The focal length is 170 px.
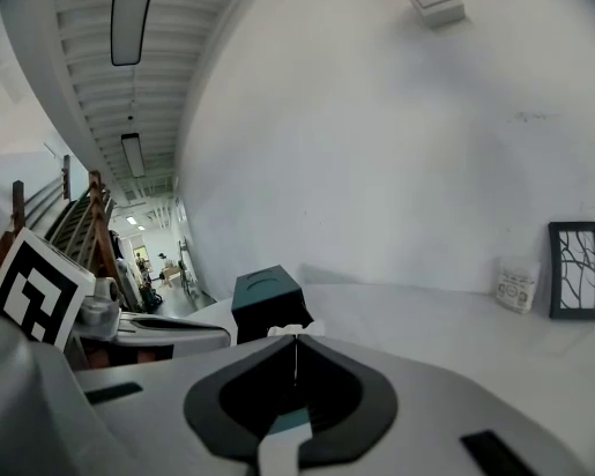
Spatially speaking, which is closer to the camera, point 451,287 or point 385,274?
point 451,287

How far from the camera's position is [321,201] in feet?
1.633

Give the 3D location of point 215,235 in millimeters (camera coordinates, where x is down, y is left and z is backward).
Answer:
(-27, 676, -1360)

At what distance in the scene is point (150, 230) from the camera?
322.3cm

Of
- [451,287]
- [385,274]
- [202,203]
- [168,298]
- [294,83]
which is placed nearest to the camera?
[451,287]

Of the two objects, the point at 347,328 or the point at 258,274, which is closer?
the point at 347,328

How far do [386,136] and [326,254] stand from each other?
355mm

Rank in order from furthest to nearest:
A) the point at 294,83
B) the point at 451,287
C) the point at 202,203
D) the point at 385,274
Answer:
1. the point at 202,203
2. the point at 294,83
3. the point at 385,274
4. the point at 451,287

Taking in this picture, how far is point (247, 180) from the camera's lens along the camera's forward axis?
777 mm

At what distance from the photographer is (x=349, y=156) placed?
400mm

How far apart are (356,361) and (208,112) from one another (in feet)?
4.696

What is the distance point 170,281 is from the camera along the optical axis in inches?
133.91

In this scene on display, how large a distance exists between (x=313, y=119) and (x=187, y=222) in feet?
7.864

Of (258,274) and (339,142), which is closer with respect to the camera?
(339,142)

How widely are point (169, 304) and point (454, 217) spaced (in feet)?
12.182

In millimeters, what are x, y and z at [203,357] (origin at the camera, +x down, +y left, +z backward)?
(58, 45, -68)

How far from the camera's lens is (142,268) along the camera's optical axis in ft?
10.047

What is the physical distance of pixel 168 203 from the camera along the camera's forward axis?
3.200 meters

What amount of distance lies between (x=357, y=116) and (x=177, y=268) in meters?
4.204

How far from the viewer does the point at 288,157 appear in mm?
553

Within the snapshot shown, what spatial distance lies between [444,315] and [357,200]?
0.309 metres

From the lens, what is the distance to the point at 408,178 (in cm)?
31.7

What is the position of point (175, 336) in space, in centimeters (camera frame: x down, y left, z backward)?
(7.6, 9.5, -10.7)
